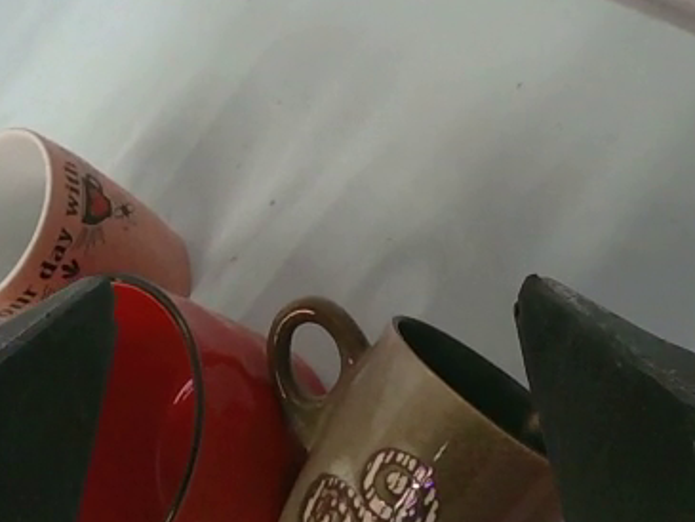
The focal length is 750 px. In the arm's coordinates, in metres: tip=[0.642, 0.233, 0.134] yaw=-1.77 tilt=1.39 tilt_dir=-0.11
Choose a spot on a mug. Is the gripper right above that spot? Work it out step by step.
Mug: pixel (0, 240)
Spot straight below the gripper: (405, 352)
Error right in the picture: about -0.160 m
Error up in the picture: about 0.066 m
Picture right, in the arm's axes = (cos(yaw), sin(yaw)) = (cos(-1.77), sin(-1.77)) = (-0.198, -0.980)
Picture up, in the arm's axes = (-sin(yaw), cos(yaw)) = (0.980, -0.198)
Move = error right * picture right + error up * picture up = -0.160 * (-0.198, -0.980) + 0.066 * (0.980, -0.198) = (0.096, 0.144) m
New position = tip + move = (0.642, 0.233) + (0.096, 0.144) = (0.738, 0.377) m
Length of the move = sqrt(0.096^2 + 0.144^2) = 0.173 m
Lined up (within 0.02 m)? 0.173 >= 0.02, so no
